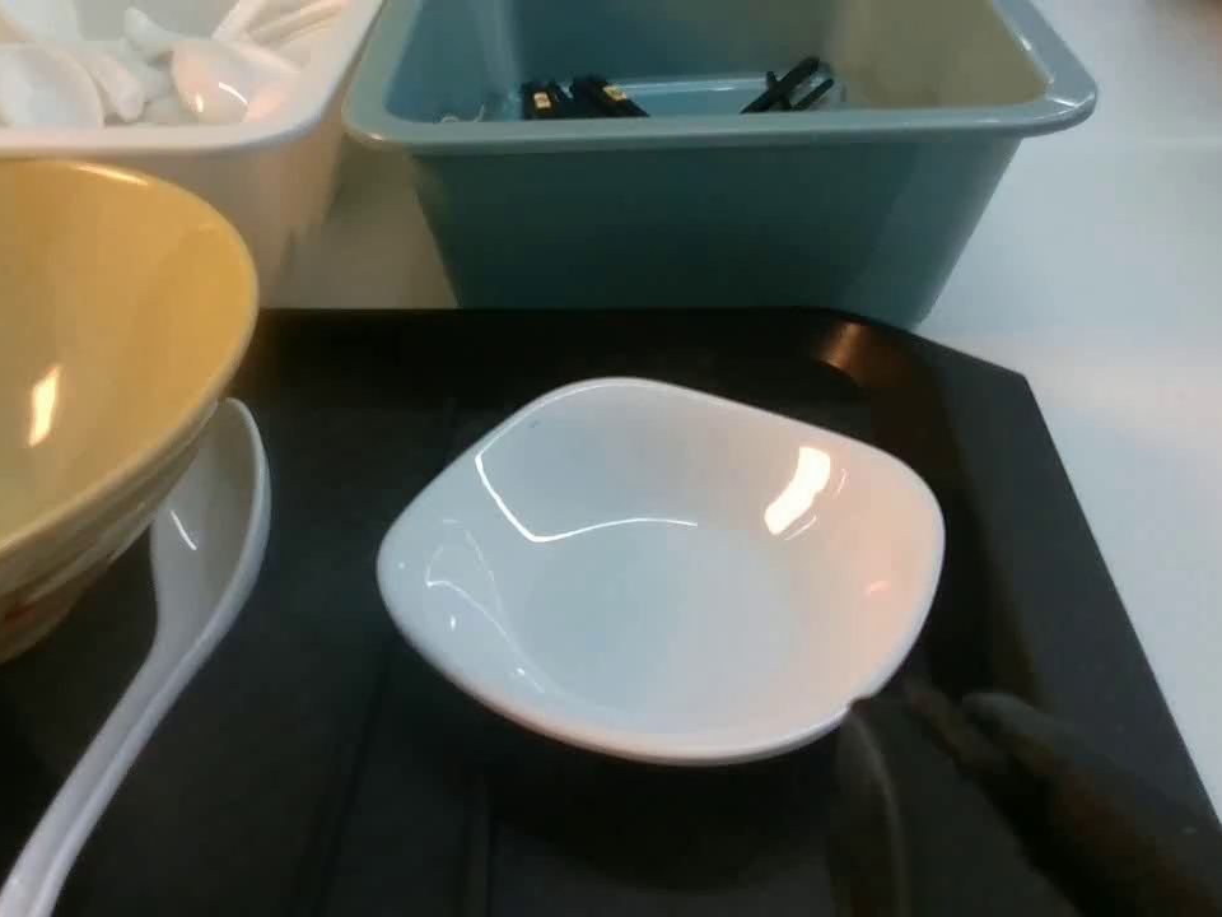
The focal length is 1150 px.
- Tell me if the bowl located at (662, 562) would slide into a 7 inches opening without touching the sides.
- Yes
